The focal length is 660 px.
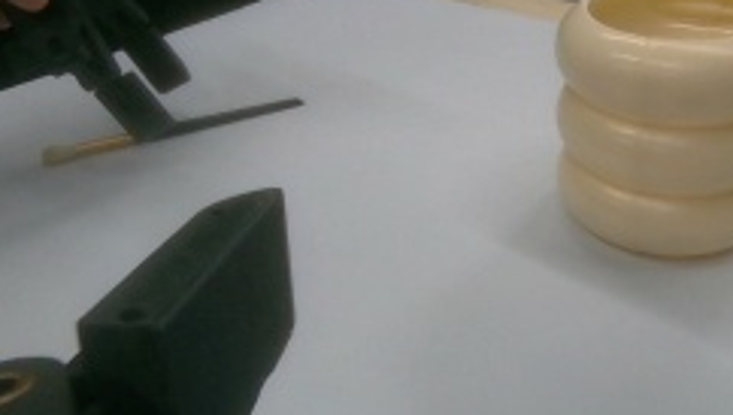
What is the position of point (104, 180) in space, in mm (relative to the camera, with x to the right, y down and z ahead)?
(-150, -17, 413)

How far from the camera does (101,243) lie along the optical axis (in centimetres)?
35.9

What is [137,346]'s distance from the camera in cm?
6.8

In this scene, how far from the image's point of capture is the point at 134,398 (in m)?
0.070

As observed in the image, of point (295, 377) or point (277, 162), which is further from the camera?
point (277, 162)

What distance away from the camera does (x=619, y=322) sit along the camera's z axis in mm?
250

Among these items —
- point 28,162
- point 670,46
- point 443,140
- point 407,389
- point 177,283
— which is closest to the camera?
point 177,283

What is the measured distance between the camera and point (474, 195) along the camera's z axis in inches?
13.26

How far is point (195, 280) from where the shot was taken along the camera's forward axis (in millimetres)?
76

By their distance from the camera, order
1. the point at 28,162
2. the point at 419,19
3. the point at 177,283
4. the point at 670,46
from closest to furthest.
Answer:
the point at 177,283, the point at 670,46, the point at 28,162, the point at 419,19

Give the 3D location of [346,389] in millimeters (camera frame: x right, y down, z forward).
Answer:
(-6, 67, 252)

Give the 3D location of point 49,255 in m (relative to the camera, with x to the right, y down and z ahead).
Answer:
(-0.155, 0.024, 0.358)

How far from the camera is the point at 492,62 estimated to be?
467mm

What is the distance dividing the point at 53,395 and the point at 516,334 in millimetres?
213

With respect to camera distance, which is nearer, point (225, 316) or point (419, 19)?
point (225, 316)

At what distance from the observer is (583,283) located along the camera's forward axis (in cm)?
27.1

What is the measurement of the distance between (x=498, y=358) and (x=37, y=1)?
285 mm

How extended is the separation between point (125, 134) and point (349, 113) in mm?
142

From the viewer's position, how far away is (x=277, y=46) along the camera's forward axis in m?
0.551

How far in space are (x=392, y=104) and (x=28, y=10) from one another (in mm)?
203

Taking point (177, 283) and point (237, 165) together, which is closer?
point (177, 283)

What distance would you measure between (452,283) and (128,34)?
0.897 feet

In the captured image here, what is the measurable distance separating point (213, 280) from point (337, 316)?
21.0 cm
